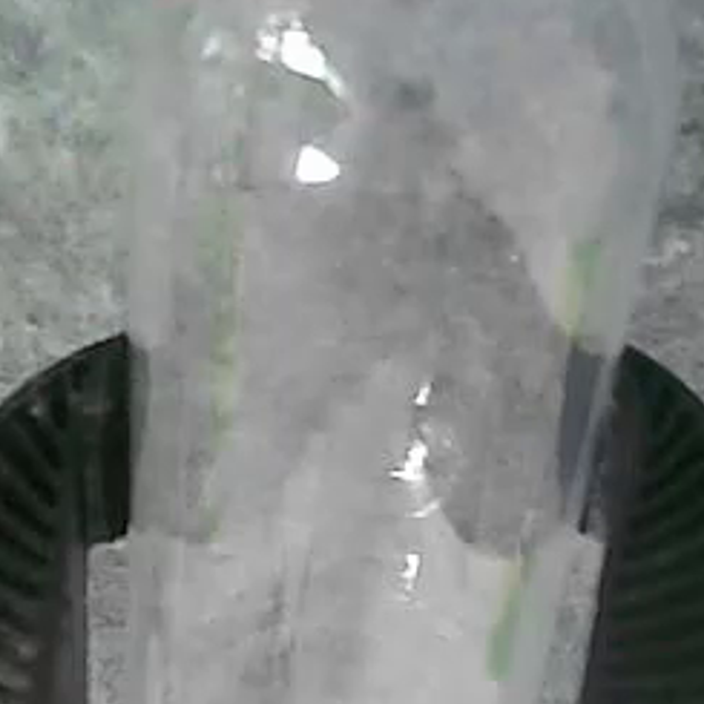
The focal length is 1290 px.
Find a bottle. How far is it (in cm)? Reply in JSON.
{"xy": [409, 90], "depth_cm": 11.4}
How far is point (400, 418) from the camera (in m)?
0.129
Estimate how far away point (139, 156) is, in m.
0.125
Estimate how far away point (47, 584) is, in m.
0.099
